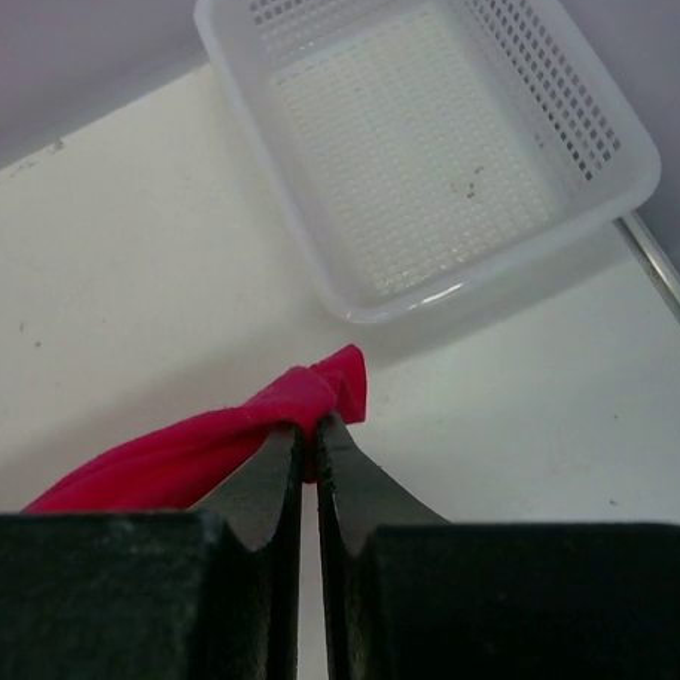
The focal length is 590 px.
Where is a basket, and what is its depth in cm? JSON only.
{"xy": [442, 133], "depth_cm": 55.3}
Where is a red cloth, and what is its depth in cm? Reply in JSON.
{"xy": [164, 470], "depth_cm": 13.5}
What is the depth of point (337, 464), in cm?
10.0
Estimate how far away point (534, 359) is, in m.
0.495
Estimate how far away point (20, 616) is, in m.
0.031
